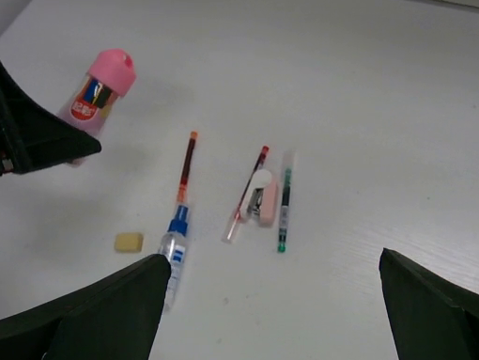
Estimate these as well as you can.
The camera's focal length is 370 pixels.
### If the image were rotated by two quarter turns, would the eraser sit on the right or left?
right

### If this photo were rotated 180 degrees, would the eraser end up left of centre?
no

### To set a block down between the blue-capped bottle located at 175,252 and the green pen located at 285,206 in the image, which side of the green pen located at 285,206 should it go on, left or right?
left

### If this photo were flipped horizontally, would the blue-capped bottle located at 175,252 appear on the right or left side of the gripper?
right

### From the camera's view, to which side is the red pen located at 188,167 displaced from the gripper, right or left?
left

### In the camera's view, shifting the gripper which way, left or right, would widen the sideways gap to the red pen located at 188,167?
right

